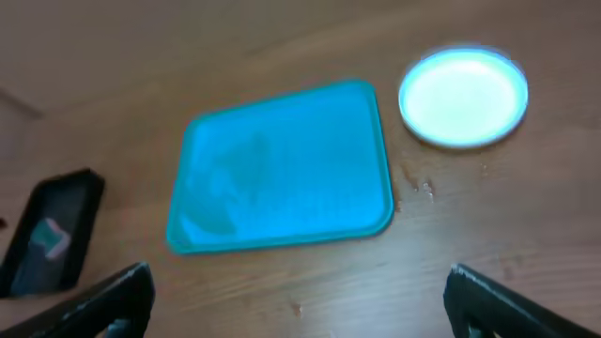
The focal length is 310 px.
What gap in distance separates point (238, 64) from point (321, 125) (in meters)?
0.318

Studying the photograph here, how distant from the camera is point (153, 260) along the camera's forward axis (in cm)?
57.1

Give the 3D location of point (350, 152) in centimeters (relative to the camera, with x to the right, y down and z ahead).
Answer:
(9.2, -2.7, 53.3)

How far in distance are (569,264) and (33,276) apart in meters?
0.945

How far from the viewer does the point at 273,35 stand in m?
0.732

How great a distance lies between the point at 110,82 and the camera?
851 mm

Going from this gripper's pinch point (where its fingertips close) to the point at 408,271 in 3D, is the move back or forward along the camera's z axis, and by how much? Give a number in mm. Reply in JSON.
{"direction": "forward", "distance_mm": 326}

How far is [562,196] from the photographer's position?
0.400 m

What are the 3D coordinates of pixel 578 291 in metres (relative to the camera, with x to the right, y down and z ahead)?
(0.327, 0.144, 0.352)

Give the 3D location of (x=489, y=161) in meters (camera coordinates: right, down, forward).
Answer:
(0.287, -0.010, 0.452)

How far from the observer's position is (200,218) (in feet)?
1.888

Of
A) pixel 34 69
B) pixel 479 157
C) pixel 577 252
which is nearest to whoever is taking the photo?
pixel 577 252

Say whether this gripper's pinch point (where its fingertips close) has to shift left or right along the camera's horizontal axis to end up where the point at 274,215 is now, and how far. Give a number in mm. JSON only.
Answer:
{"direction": "left", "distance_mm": 40}

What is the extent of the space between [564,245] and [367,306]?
0.845 feet

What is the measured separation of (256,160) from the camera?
59.6 cm

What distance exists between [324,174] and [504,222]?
27.1cm

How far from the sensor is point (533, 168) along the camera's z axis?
42.8 centimetres

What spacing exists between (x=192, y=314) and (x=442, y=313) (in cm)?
37.7

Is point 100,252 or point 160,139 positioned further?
point 160,139

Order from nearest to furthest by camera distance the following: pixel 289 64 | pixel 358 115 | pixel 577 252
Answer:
pixel 577 252, pixel 358 115, pixel 289 64

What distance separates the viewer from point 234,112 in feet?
2.184

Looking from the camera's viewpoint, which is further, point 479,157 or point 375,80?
point 375,80

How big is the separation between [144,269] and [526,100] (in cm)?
54.0

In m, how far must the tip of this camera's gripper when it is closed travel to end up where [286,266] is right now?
0.405

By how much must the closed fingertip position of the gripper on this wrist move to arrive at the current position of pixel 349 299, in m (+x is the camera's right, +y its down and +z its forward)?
(0.074, 0.152, 0.334)

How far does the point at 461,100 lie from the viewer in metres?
0.506

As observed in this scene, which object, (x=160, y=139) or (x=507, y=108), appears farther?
(x=160, y=139)
